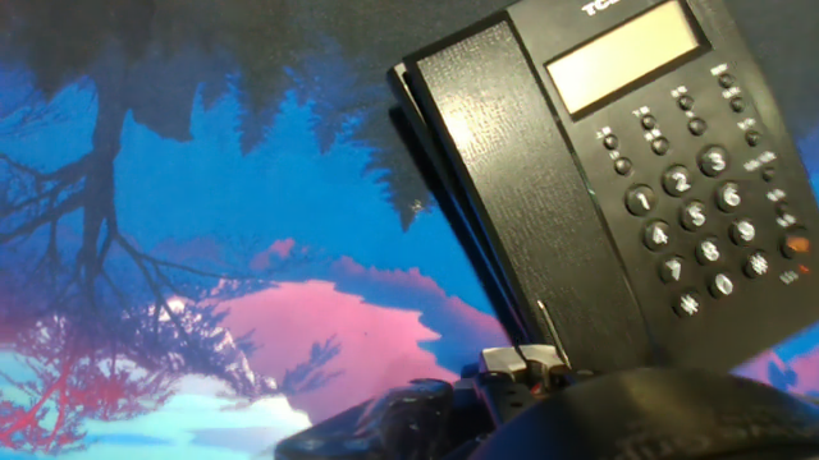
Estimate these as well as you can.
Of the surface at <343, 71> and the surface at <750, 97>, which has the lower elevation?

the surface at <343, 71>

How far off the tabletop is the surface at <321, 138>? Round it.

0cm

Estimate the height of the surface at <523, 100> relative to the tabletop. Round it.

6cm

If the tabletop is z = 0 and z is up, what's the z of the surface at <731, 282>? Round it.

6cm

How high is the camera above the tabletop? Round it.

31cm

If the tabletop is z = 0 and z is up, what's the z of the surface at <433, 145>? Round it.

5cm

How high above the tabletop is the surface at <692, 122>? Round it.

6cm

